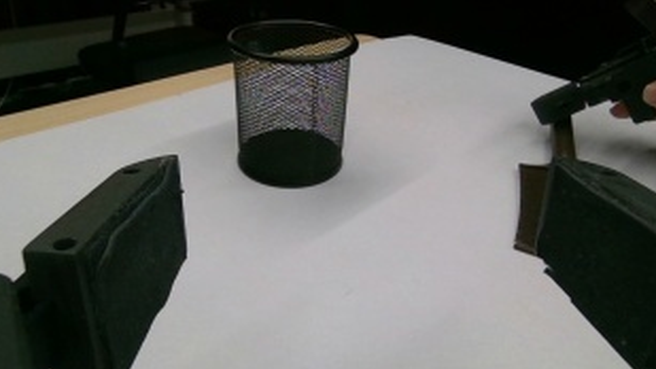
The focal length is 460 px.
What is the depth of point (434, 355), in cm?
22.5
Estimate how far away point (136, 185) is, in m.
0.084
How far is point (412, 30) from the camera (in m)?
1.482
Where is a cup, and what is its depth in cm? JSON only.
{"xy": [281, 143], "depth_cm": 32.0}
